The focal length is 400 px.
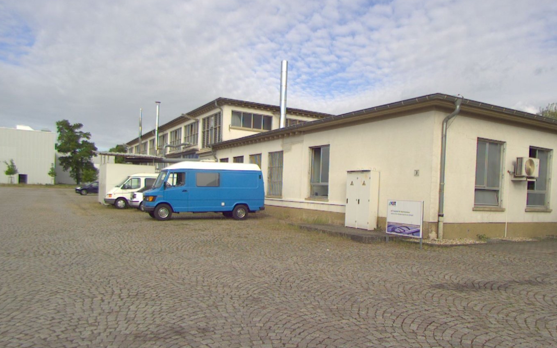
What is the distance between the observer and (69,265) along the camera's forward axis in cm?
711

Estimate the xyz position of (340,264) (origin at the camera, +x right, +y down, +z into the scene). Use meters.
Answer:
(1.23, 1.72, 7.85)

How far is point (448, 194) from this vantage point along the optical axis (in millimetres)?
12828

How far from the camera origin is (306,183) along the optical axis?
18423 millimetres

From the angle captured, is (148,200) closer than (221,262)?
No

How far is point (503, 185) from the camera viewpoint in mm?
14233

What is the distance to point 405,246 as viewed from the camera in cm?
1067

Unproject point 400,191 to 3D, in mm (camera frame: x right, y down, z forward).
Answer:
(4051, 558, 13317)

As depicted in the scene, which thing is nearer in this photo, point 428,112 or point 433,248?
point 433,248

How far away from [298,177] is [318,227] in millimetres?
5329

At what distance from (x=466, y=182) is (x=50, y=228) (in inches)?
505

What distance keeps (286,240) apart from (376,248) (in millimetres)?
2444

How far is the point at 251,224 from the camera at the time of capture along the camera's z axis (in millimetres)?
14686

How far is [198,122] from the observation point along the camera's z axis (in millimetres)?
33149

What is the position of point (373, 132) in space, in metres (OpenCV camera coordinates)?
(3.42, -1.42, 14.68)

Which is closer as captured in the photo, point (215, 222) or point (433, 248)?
point (433, 248)

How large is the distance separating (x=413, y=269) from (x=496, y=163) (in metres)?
8.64

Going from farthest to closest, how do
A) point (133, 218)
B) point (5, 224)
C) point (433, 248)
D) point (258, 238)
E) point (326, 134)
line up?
point (326, 134) → point (133, 218) → point (5, 224) → point (258, 238) → point (433, 248)

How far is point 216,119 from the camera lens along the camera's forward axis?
98.2 ft

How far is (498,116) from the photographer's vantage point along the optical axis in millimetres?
14092

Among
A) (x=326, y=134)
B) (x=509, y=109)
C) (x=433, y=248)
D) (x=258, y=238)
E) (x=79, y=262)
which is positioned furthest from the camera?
(x=326, y=134)

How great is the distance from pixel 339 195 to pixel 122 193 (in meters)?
13.9

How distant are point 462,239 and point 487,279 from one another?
216 inches
